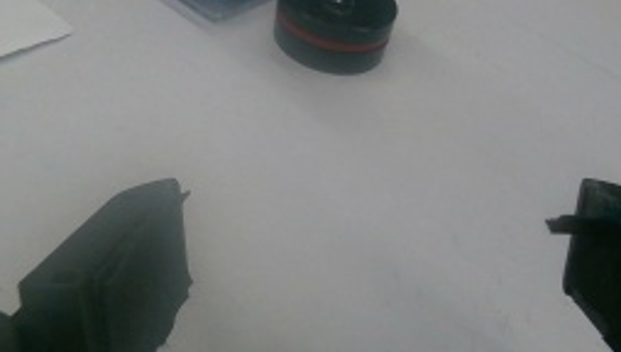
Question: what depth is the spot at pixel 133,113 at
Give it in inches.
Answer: 7.7

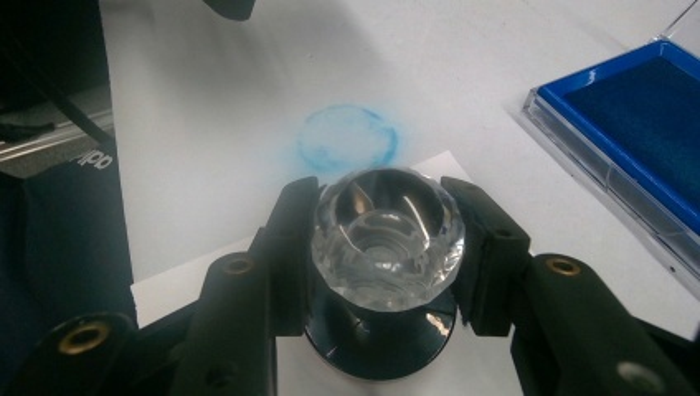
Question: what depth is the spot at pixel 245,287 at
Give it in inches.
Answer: 2.6

